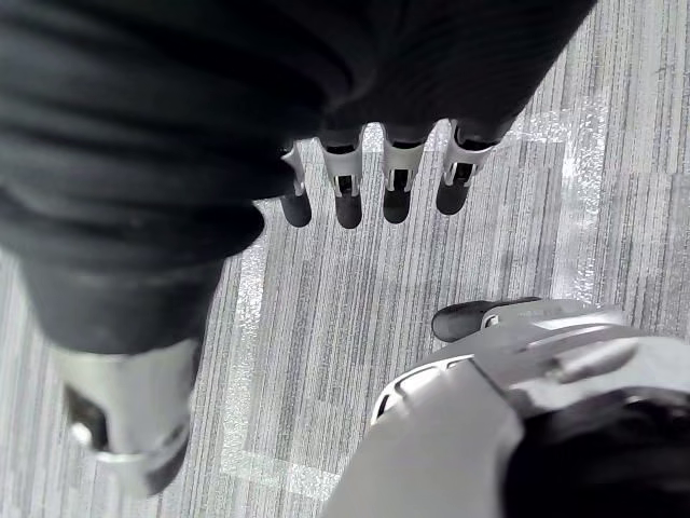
point (653,348) depth: 14.6 centimeters
point (570,343) depth: 15.9 centimeters
point (595,344) depth: 15.2 centimeters
point (308,340) depth: 62.8 centimeters
